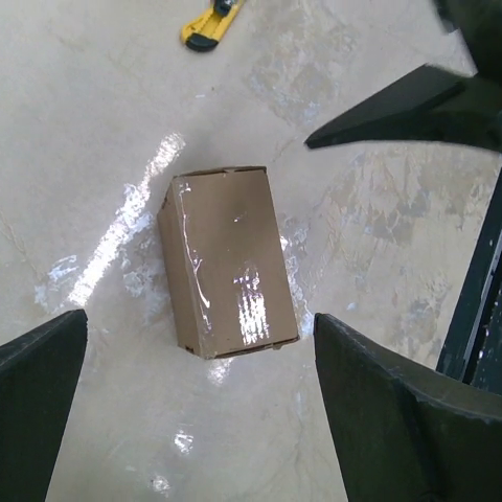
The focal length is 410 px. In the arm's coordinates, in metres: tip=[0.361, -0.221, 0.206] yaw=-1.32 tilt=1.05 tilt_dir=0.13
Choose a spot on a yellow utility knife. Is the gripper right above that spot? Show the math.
Yellow utility knife: pixel (201, 36)
Where the gripper would land: (159, 329)
Gap right in the image ≈ 0.028 m
Gap up in the image ≈ 0.260 m
Image right, in the arm's axes = (cos(yaw), sin(yaw)) = (cos(-1.32), sin(-1.32)) = (0.248, -0.969)
Image up, in the arm's axes = (-sin(yaw), cos(yaw)) = (0.969, 0.248)
Move = gap right · image right + gap up · image up = 0.028 · (0.248, -0.969) + 0.260 · (0.969, 0.248) = (0.259, 0.037) m
Target = tip + move = (0.361, -0.221) + (0.259, 0.037) = (0.620, -0.184) m
Length of the move = √(0.259² + 0.037²) = 0.262 m
Lined up (within 0.02 m)? 0.262 ≥ 0.02, so no
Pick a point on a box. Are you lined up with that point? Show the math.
Box: pixel (218, 224)
Where the gripper would land: (159, 329)
Gap right in the image ≈ 0.026 m
Gap up in the image ≈ 0.060 m
Image right, in the arm's axes = (cos(yaw), sin(yaw)) = (cos(-1.32), sin(-1.32)) = (0.248, -0.969)
Image up, in the arm's axes = (-sin(yaw), cos(yaw)) = (0.969, 0.248)
Move = gap right · image right + gap up · image up = 0.026 · (0.248, -0.969) + 0.060 · (0.969, 0.248) = (0.065, -0.010) m
Target = tip + move = (0.361, -0.221) + (0.065, -0.010) = (0.426, -0.231) m
Length of the move = √(0.065² + (-0.010)²) = 0.066 m
Lined up (within 0.02 m)? 0.066 ≥ 0.02, so no
